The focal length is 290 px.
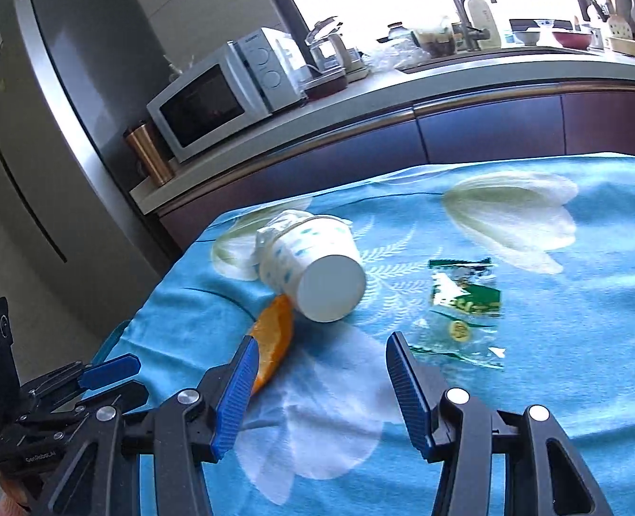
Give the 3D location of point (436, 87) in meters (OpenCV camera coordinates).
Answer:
(0.218, -0.319, 0.442)

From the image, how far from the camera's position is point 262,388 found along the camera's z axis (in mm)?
186

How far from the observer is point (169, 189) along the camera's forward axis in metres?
0.683

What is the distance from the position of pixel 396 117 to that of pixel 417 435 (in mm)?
552

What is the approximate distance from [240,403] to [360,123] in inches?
21.49

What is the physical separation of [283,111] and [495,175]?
0.644m

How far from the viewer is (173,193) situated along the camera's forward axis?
689 millimetres

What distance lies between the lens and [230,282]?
0.302m

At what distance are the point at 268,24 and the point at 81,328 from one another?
5.554 ft

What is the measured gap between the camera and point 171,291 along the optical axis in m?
0.358

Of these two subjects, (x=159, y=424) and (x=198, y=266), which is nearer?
(x=159, y=424)

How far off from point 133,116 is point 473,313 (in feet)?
3.422

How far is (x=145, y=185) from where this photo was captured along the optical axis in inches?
28.95

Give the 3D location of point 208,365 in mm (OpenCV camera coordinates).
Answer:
(-94, 92, 225)

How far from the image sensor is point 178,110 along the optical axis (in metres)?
0.738

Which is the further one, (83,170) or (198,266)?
(83,170)

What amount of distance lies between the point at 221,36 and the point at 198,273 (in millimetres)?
1036

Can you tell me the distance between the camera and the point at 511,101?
0.415m

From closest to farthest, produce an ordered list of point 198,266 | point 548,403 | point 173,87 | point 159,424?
point 159,424 → point 548,403 → point 198,266 → point 173,87

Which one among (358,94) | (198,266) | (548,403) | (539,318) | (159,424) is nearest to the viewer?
(159,424)

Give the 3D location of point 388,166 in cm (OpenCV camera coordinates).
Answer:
(14.5, -18.8, 56.3)

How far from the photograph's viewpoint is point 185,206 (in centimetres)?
71.0

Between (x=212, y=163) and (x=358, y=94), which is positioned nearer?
(x=358, y=94)
